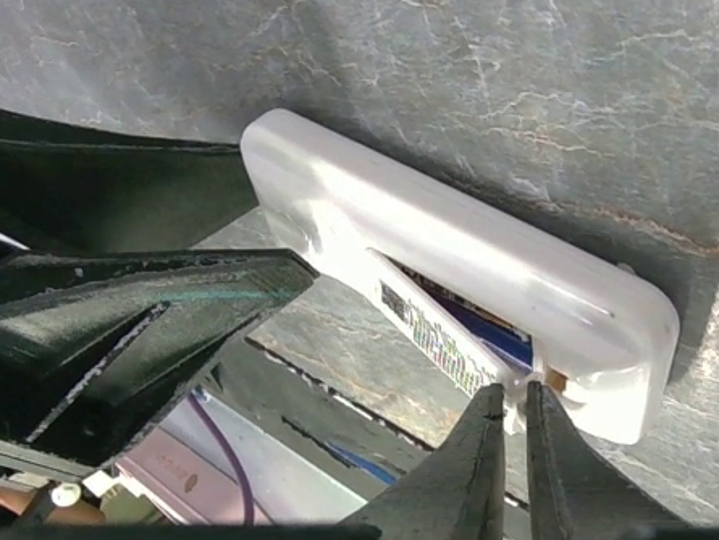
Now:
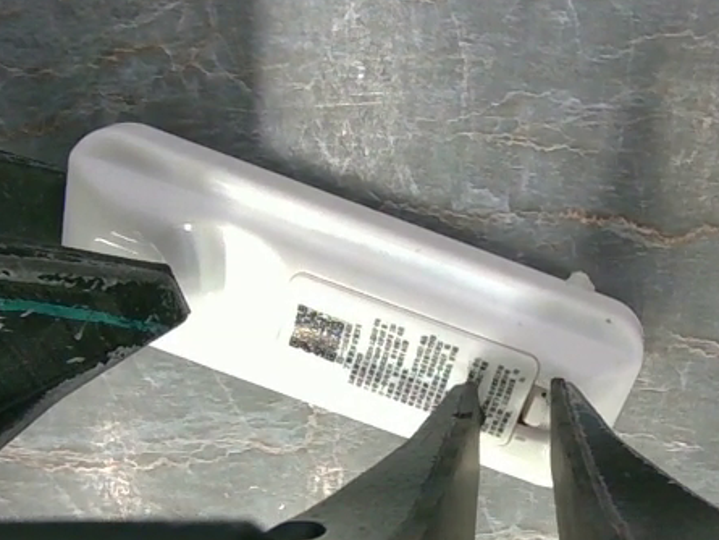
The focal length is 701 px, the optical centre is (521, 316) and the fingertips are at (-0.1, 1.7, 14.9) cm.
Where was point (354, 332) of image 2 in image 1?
[409, 304]
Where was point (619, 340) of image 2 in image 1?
[623, 335]
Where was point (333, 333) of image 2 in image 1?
[400, 301]
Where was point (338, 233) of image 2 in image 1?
[389, 218]
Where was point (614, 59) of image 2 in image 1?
[608, 61]
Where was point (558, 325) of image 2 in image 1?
[567, 315]
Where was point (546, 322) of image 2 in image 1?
[557, 311]
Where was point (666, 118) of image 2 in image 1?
[675, 127]
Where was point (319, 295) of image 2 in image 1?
[384, 272]
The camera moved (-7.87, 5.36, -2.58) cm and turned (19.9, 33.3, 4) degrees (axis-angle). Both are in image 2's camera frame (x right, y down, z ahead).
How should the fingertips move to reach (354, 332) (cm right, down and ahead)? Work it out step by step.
Match in image 1: (409, 304)
Lens distortion: small
Corrected for the turn = (409, 304) rotated by (-19.9, -33.3, -4) degrees = (-145, 637)
Parallax in x = -145 - 354 = -499 px
Pixels from centre = -145 - 521 = -666 px
Depth = (focal length · move right - pixels from centre · move ahead) / parallax = (701 · (-7.87) - (-666) · (-2.58)) / (-499) = (-5516.87 - 1718.28) / (-499) = -7235.15 / (-499) = 14.5 cm
Right of the camera = (x - centre x) · depth / focal length = (354 - 521) · 14.5 / 701 = -3.5 cm
Down from the camera = (y - centre y) · depth / focal length = (332 - 316) · 14.5 / 701 = 0.3 cm
From the fingertips = (right, down, depth) - fingertips = (-3.5, 0.3, 14.5) - (-0.1, 1.7, 14.9) = (-3.4, -1.4, -0.4) cm
Between the fingers? maybe
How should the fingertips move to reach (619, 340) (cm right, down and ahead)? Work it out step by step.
Match in image 1: (623, 335)
Lens distortion: small
Corrected for the turn = (623, 335) rotated by (-19.9, -33.3, -4) degrees = (192, 621)
Parallax in x = 192 - 619 = -427 px
Pixels from centre = 192 - 521 = -329 px
Depth = (focal length · move right - pixels from centre · move ahead) / parallax = (701 · (-7.87) - (-329) · (-2.58)) / (-427) = (-5516.87 - 848.82) / (-427) = -6365.69 / (-427) = 14.9 cm
Right of the camera = (x - centre x) · depth / focal length = (619 - 521) · 14.9 / 701 = 2.1 cm
Down from the camera = (y - centre y) · depth / focal length = (340 - 316) · 14.9 / 701 = 0.5 cm
From the fingertips = (right, down, depth) - fingertips = (2.1, 0.5, 14.9) - (-0.1, 1.7, 14.9) = (2.2, -1.2, 0.0) cm
Between the fingers? maybe
